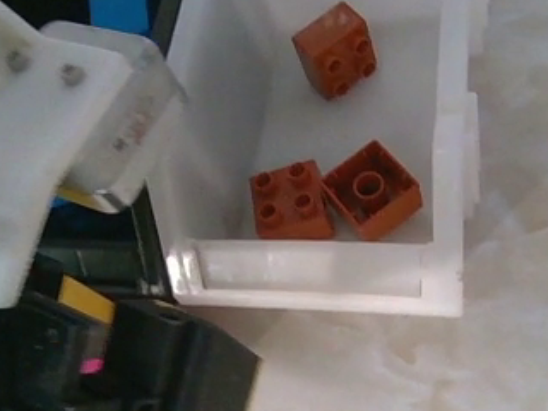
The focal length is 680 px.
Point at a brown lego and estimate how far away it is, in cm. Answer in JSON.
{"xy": [334, 47], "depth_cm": 31.3}
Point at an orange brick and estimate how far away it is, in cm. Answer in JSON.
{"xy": [288, 199], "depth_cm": 30.2}
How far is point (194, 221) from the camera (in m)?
0.280
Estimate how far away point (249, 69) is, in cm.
32.9
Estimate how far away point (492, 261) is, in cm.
28.8
